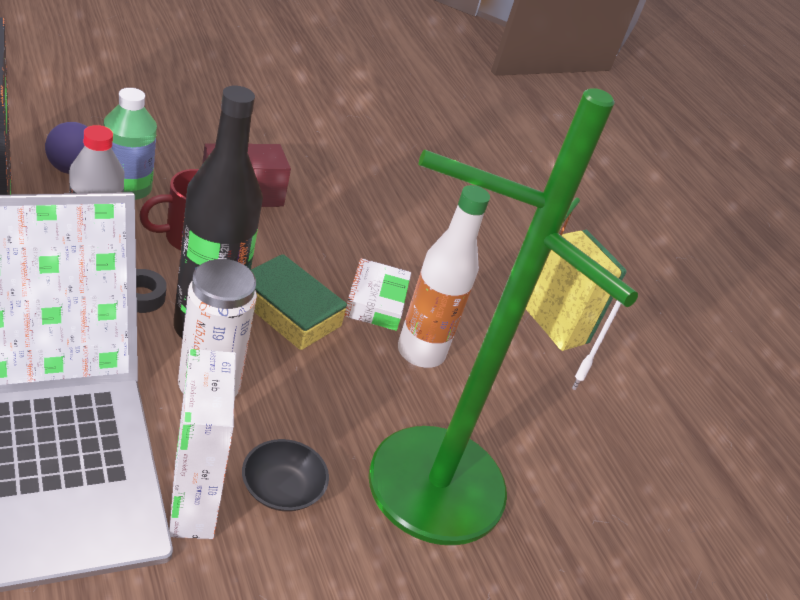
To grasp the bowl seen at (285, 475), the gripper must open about 8.4 cm.
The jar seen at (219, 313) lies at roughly 89.7 cm from the camera.
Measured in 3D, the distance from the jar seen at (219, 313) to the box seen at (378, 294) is 28.4 cm.
